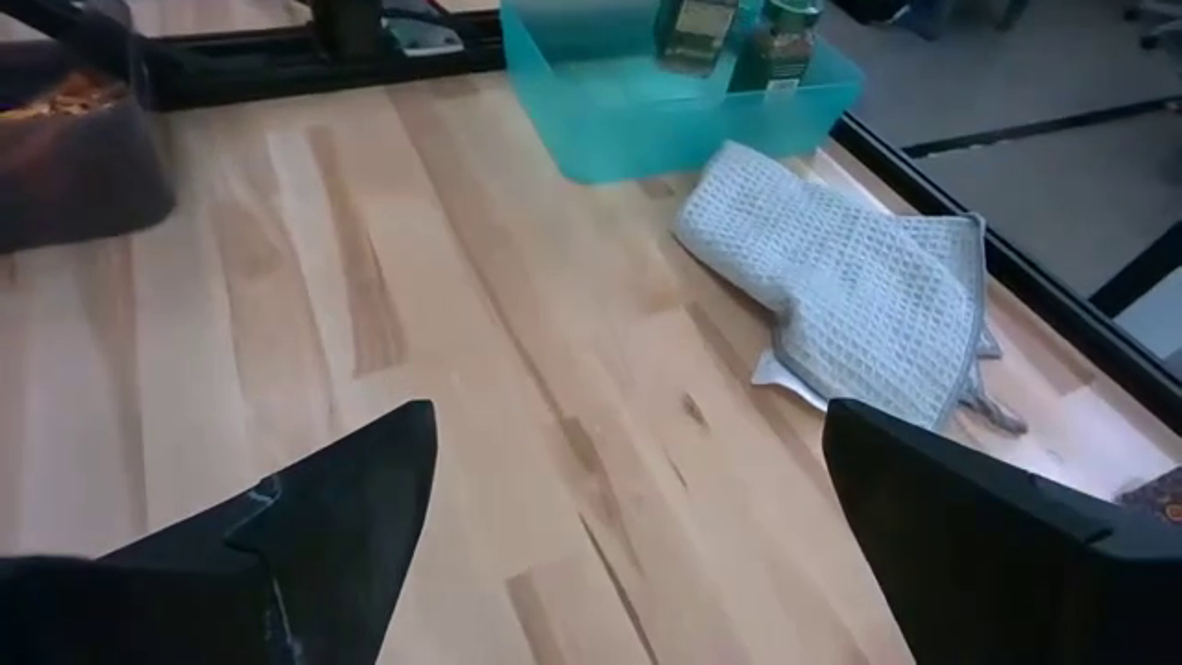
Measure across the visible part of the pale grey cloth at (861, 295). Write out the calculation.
Physical span ≈ 20.3 cm
Opposite edges: (678, 240), (987, 333)
Span in pixels = √((987 - 678)² + (333 - 240)²) = 323 px
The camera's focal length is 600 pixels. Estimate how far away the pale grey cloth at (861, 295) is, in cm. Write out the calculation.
Distance from the camera = focal length · physical span / span in pixels = 600 · 20.3 / 323 = 37.7 cm
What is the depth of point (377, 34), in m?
0.485
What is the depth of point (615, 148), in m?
0.435
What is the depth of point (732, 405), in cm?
33.9
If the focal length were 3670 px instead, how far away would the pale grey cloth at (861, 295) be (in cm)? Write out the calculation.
Distance from the camera = focal length · physical span / span in pixels = 3670 · 20.3 / 323 = 230.7 cm
